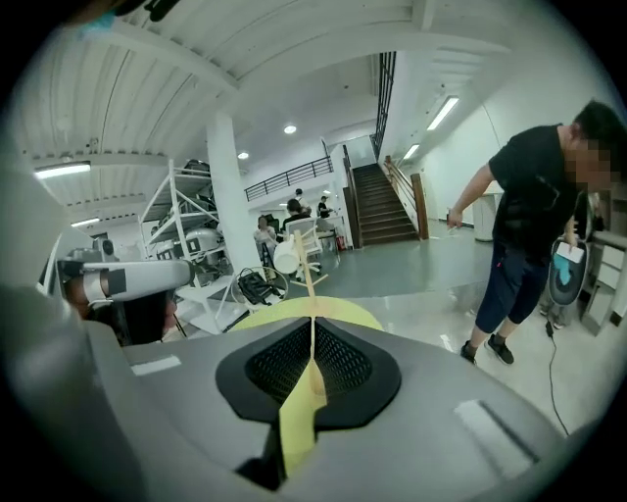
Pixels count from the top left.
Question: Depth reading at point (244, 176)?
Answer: ~7.71 m

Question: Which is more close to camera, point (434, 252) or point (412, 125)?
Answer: point (434, 252)

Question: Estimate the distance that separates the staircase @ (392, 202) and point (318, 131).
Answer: ~5.17 m

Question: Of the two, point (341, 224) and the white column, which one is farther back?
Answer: point (341, 224)

